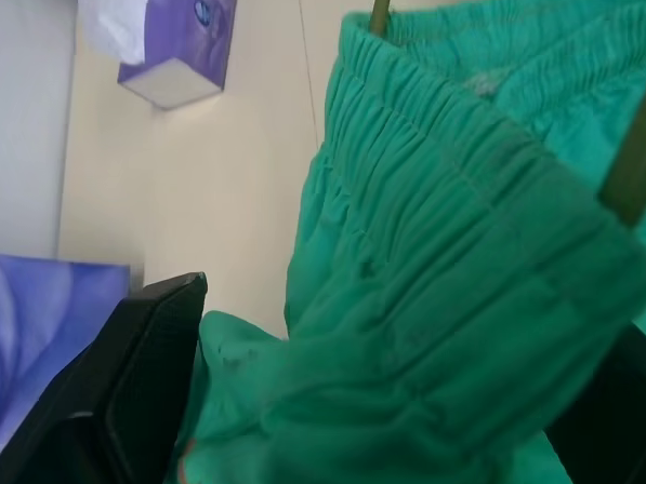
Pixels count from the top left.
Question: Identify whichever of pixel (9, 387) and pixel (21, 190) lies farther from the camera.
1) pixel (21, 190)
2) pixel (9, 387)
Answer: 1) pixel (21, 190)

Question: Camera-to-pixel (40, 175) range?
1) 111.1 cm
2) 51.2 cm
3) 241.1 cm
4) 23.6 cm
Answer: 2) 51.2 cm

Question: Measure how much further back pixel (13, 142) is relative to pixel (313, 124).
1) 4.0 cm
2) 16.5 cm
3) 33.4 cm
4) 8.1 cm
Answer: 2) 16.5 cm

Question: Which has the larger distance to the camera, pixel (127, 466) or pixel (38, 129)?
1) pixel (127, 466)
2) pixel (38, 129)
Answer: 2) pixel (38, 129)

